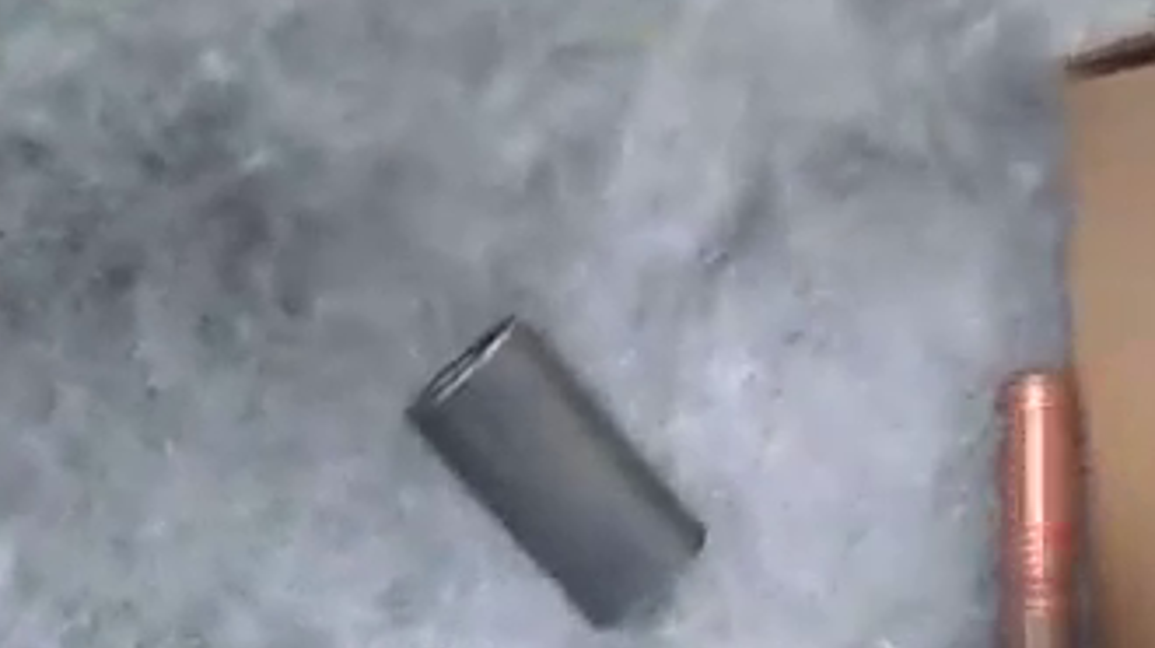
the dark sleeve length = 1.5 in
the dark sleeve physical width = 0.7 in
